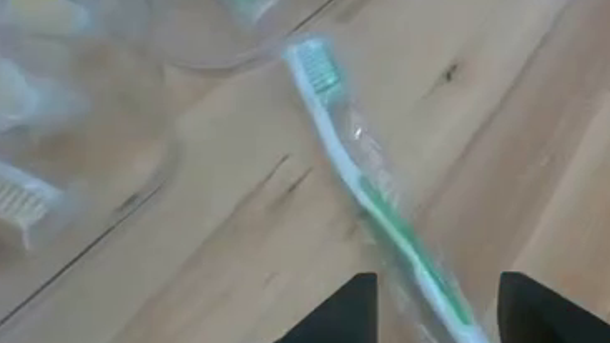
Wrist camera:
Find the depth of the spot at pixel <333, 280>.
17.2 cm

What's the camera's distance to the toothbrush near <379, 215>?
18.3 cm

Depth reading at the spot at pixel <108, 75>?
23.8 cm

